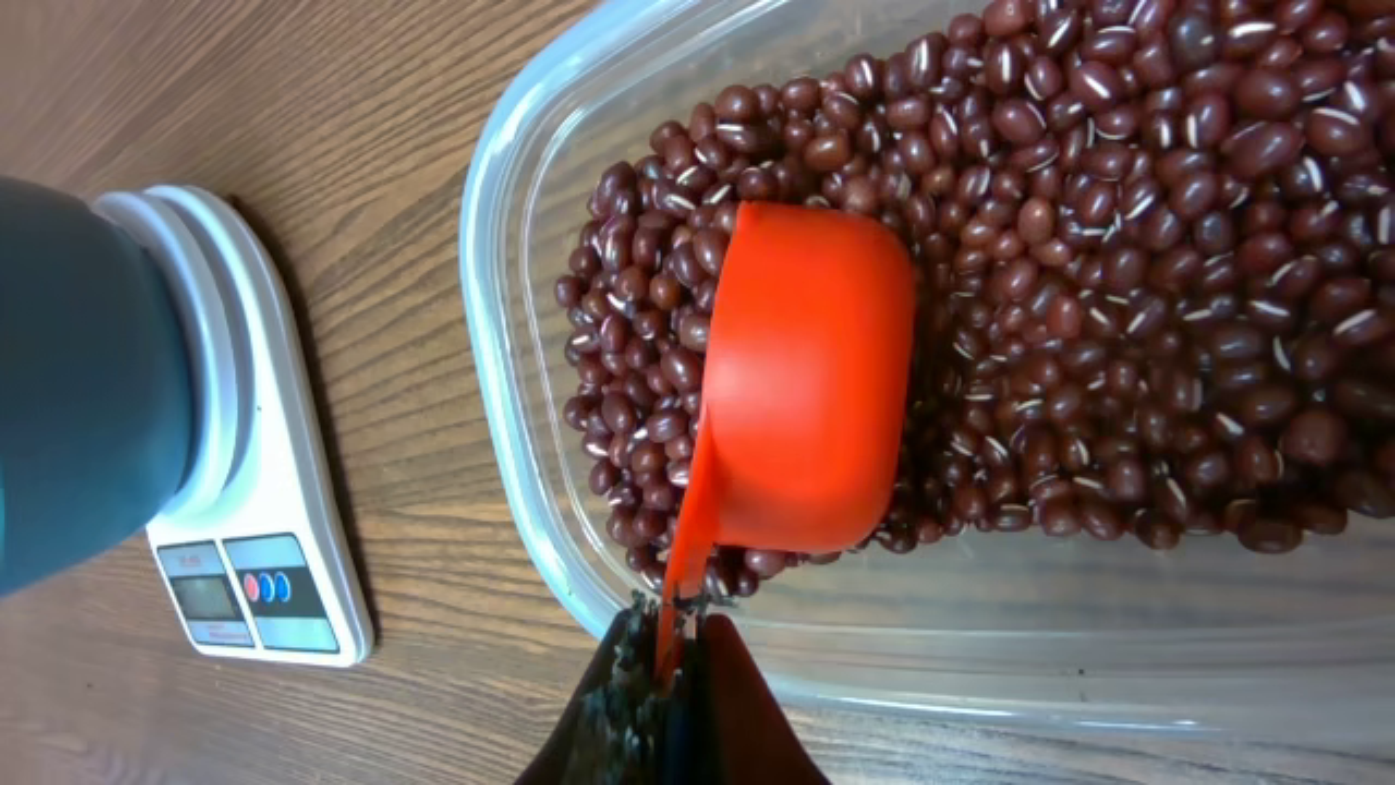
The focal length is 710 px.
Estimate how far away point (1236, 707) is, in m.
0.143
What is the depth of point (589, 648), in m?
0.237
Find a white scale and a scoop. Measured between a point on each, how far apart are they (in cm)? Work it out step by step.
White scale: pixel (249, 546), depth ≈ 30.9 cm
Scoop: pixel (792, 476), depth ≈ 10.0 cm
Gap across the image ≈ 21.6 cm
Depth gap = 30.9 - 10.0 = 20.9 cm
Total distance = √(gap across the image² + depth gap²) = √(21.6² + 20.9²) = 30.1 cm
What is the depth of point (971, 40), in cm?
11.4
